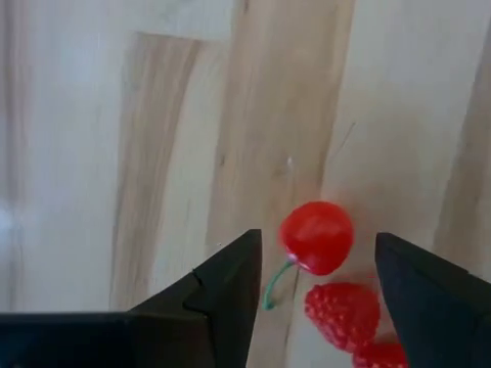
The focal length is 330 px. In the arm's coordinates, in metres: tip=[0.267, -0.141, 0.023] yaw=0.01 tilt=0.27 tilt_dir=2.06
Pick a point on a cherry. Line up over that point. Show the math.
Cherry: pixel (317, 235)
Where the gripper would land: (320, 243)
Error right in the picture ≈ -0.001 m
Error up in the picture ≈ 0.002 m
Picture right, in the arm's axes = (cos(yaw), sin(yaw)) = (cos(0.01), sin(0.01)) = (1.000, 0.010)
Picture up, in the arm's axes = (-sin(yaw), cos(yaw)) = (-0.010, 1.000)
Move = error right × picture right + error up × picture up = -0.001 × (1.000, 0.010) + 0.002 × (-0.010, 1.000) = (-0.001, 0.002) m
Goal = tip + move = (0.267, -0.141) + (-0.001, 0.002) = (0.266, -0.139) m
Distance to move = √((-0.001)² + 0.002²) = 0.002 m
Lined up already (within 0.02 m)? 0.002 < 0.02, so yes
